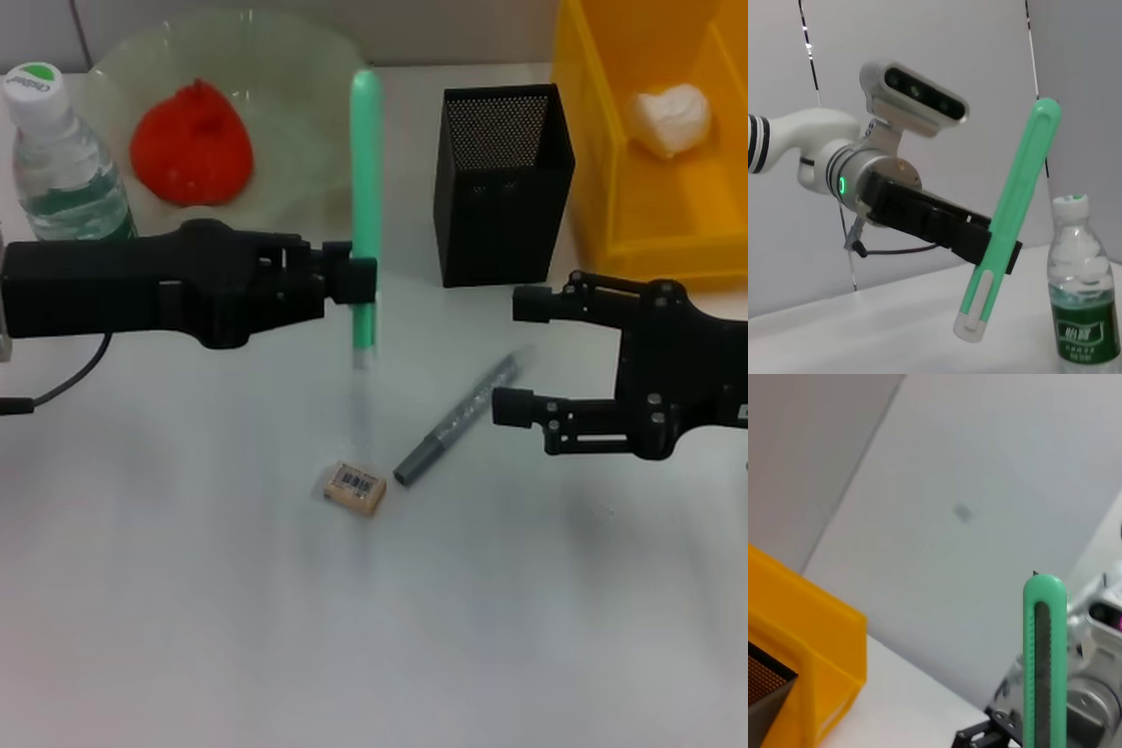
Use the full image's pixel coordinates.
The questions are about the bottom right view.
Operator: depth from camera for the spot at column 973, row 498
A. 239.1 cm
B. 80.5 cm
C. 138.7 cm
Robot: B. 80.5 cm
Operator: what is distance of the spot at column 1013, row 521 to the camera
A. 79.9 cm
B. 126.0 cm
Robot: A. 79.9 cm
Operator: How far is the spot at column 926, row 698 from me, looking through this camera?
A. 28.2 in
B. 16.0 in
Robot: A. 28.2 in
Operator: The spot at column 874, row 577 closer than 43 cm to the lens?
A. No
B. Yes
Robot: A. No
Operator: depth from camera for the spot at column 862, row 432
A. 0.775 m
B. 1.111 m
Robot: A. 0.775 m
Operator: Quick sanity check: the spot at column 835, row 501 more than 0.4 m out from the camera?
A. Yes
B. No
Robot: A. Yes
